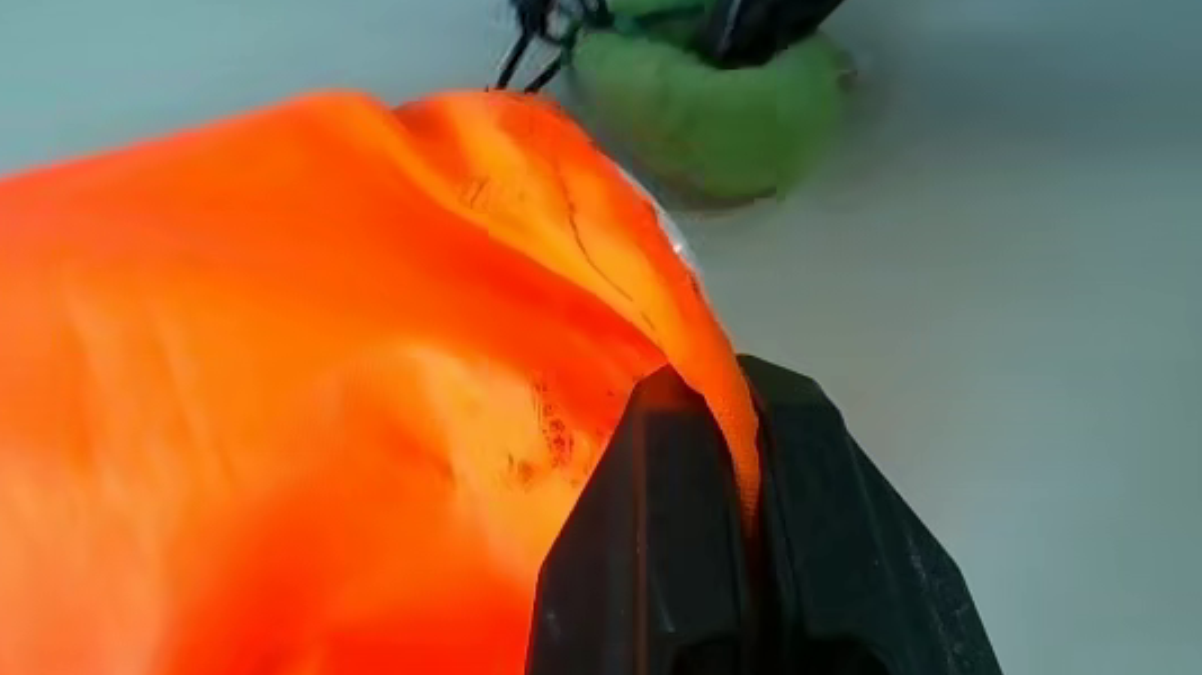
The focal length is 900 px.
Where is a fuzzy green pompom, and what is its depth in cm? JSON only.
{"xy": [725, 136], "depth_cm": 17.9}
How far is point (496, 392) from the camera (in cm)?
11.1
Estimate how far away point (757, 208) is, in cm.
19.0
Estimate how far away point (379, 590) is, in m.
0.111
